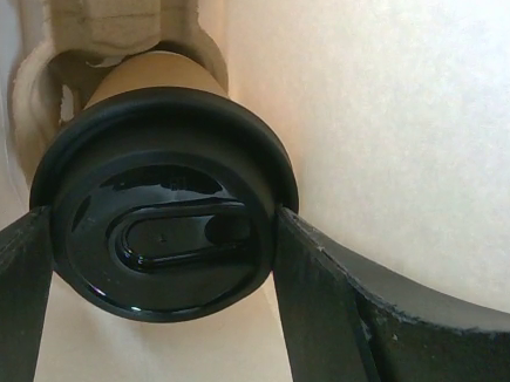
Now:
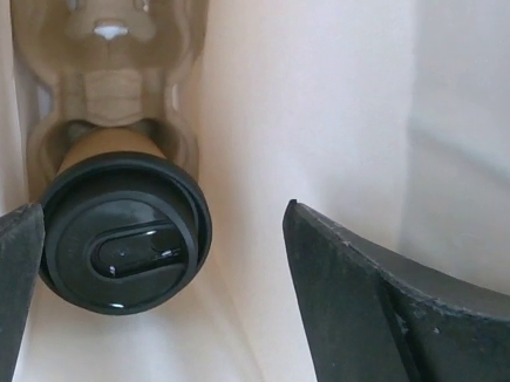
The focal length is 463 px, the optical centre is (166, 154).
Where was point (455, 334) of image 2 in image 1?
on the gripper
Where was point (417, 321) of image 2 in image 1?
on the gripper
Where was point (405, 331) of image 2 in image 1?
on the gripper
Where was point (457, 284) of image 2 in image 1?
on the gripper
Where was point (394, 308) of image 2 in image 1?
on the gripper
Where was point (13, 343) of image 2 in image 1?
on the gripper
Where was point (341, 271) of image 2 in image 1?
on the gripper
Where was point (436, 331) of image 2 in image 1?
on the gripper
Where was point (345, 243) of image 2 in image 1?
on the gripper
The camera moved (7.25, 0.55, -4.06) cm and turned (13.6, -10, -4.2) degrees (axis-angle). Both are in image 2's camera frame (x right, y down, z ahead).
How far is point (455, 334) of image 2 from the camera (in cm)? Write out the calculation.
Match in image 1: it moves with the camera, so can't triangulate
Depth by eye ~ 6.1 cm
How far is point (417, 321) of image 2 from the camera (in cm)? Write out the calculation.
Match in image 1: it moves with the camera, so can't triangulate
Depth by eye ~ 7.1 cm
